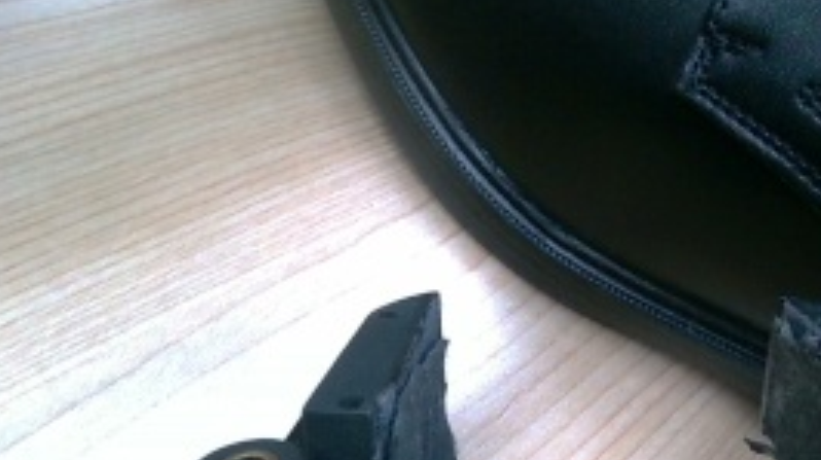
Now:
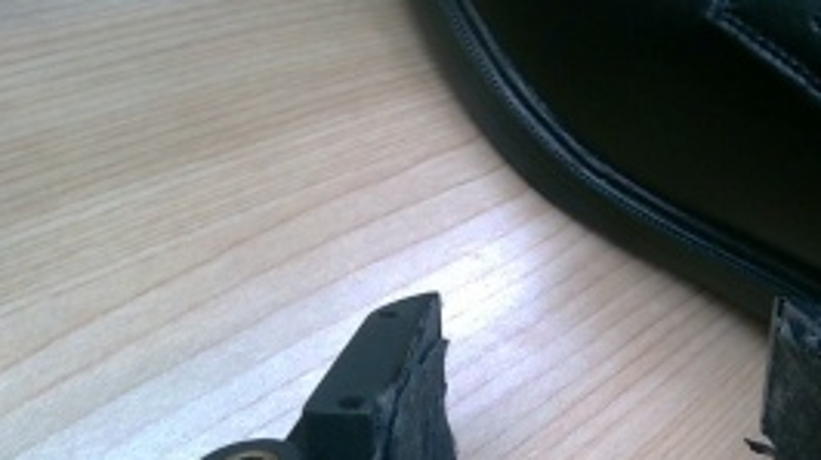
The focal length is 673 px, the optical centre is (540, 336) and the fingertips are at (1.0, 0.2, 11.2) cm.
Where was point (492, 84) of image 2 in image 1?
[442, 148]
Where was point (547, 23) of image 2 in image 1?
[500, 84]
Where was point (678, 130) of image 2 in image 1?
[650, 205]
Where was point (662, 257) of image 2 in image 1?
[633, 329]
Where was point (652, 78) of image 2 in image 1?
[619, 150]
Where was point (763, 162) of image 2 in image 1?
[745, 243]
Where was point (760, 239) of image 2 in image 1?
[742, 317]
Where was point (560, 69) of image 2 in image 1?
[516, 134]
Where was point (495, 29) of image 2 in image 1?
[442, 87]
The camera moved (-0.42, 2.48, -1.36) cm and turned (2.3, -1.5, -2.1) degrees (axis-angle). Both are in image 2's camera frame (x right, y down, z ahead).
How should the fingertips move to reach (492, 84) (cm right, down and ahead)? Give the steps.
Same point in image 1: (442, 148)
Lens distortion: small
Without the rotation = (442, 148) rotated by (-2.3, 1.5, 2.1) degrees = (467, 174)
Parallax in y = 174 - 84 = 90 px
Pixels from centre = 174 - 336 = -162 px
Depth = (focal length * move down - pixels from centre * move ahead) / parallax = (673 * 2.48 - (-162) * (-1.36)) / 90 = (1669.04 - 220.32) / 90 = 1448.72 / 90 = 16.1 cm
Right of the camera = (x - centre x) * depth / focal length = (492 - 540) * 16.1 / 673 = -1.1 cm
Down from the camera = (y - centre y) * depth / focal length = (84 - 336) * 16.1 / 673 = -6.0 cm
From the fingertips = (right, down, depth) - fingertips = (-1.1, -6.0, 16.1) - (1.0, 0.2, 11.2) = (-2.1, -6.2, 4.9) cm
If I closed now, would that point be between the fingertips? no
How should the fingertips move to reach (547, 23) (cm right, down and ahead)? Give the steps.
Same point in image 1: (500, 84)
Lens distortion: small
Without the rotation = (500, 84) rotated by (-2.3, 1.5, 2.1) degrees = (527, 114)
Parallax in y = 114 - 23 = 91 px
Pixels from centre = 114 - 336 = -222 px
Depth = (focal length * move down - pixels from centre * move ahead) / parallax = (673 * 2.48 - (-222) * (-1.36)) / 91 = (1669.04 - 301.92) / 91 = 1367.12 / 91 = 15.0 cm
Right of the camera = (x - centre x) * depth / focal length = (547 - 540) * 15.0 / 673 = 0.2 cm
Down from the camera = (y - centre y) * depth / focal length = (23 - 336) * 15.0 / 673 = -7.0 cm
From the fingertips = (right, down, depth) - fingertips = (0.2, -7.0, 15.0) - (1.0, 0.2, 11.2) = (-0.8, -7.2, 3.8) cm
If I closed now, would that point be between the fingertips? no
